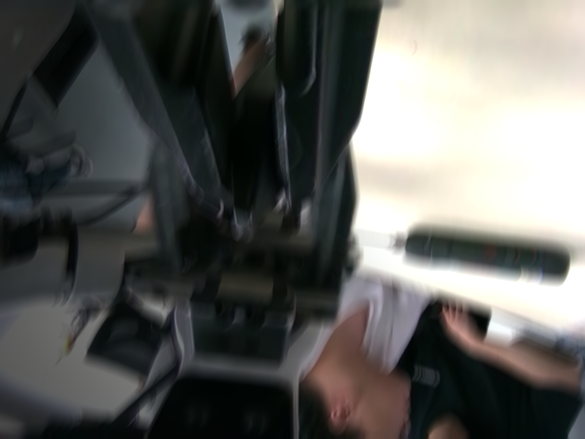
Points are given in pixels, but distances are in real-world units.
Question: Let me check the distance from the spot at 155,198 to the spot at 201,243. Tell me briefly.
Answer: Best guess: 1.1 inches.

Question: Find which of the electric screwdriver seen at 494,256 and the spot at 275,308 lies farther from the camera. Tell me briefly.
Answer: The electric screwdriver seen at 494,256 is farther.

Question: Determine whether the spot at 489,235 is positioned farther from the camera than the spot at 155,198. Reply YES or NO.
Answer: YES

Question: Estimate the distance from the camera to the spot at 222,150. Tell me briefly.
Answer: It's roughly 2.9 inches from the lens.

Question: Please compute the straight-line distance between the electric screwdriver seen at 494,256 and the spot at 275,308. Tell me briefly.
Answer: Somewhere around 15.0 inches.

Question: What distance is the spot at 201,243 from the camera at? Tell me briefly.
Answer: Around 5.3 inches.

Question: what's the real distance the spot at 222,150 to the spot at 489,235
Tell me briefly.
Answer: I'd say 17.0 inches.

